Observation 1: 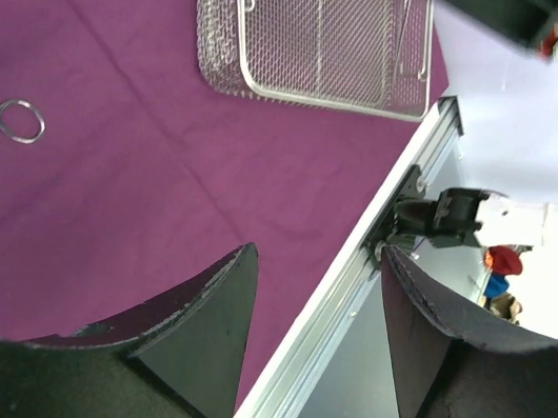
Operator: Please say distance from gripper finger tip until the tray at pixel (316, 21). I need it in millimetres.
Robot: 405 mm
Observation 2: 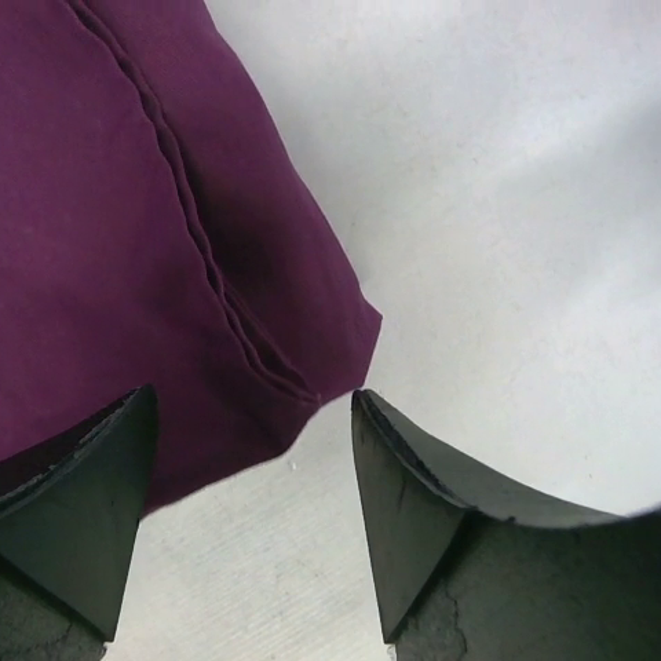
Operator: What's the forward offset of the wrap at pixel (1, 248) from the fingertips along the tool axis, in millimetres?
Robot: 51 mm
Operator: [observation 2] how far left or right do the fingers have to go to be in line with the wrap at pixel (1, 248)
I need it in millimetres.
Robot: 84 mm to the left
